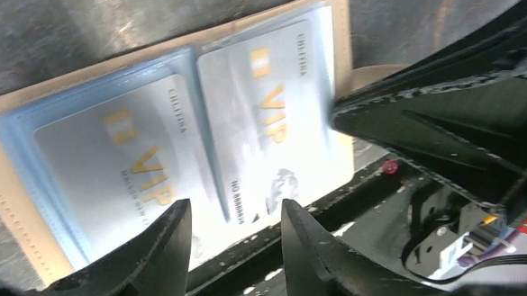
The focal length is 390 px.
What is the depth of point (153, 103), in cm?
14.7
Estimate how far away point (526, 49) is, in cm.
12.1
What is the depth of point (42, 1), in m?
0.12
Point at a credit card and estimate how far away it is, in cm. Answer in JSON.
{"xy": [122, 150], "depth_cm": 14.8}
